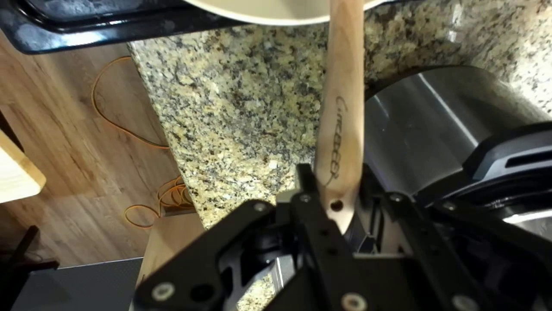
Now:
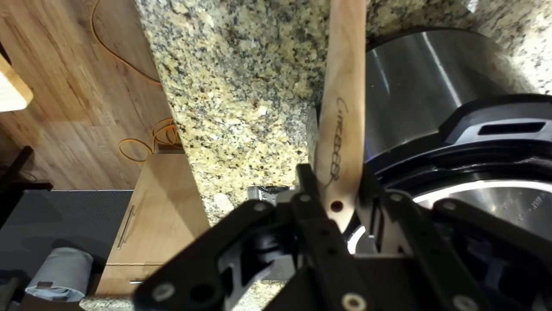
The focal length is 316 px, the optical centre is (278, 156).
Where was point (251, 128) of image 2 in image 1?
[263, 183]
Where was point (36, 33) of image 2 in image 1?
[40, 115]
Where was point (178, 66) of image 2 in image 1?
[187, 133]
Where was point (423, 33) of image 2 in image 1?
[420, 73]
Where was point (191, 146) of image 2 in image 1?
[205, 208]
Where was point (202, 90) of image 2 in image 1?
[211, 152]
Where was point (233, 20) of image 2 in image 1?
[236, 84]
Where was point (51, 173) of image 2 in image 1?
[57, 250]
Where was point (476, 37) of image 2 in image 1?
[471, 70]
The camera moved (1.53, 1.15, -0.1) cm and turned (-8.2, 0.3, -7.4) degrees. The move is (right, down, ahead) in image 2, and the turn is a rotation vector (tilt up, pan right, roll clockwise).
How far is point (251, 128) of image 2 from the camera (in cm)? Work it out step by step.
Match in image 1: (263, 183)
Lens distortion: small
Without the rotation = (263, 183) rotated by (8.2, -0.3, 7.4) degrees = (261, 136)
Disparity in x = 261 − 251 = 10 px
Pixels from centre = 261 − 278 = -17 px
Depth = (focal length × move right − pixels from centre × move ahead) ÷ disparity = (316 × 1.53 − (-17) × (-0.1)) ÷ 10 = (483.48 − 1.7) ÷ 10 = 481.78 ÷ 10 = 48.2 cm
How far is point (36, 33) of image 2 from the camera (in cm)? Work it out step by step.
Match in image 1: (40, 115)
Lens distortion: small
Without the rotation = (40, 115) rotated by (8.2, -0.3, 7.4) degrees = (39, 35)
Disparity in x = 39 − 36 = 3 px, too small to triangulate
Estimated depth ≈ 130.3 cm
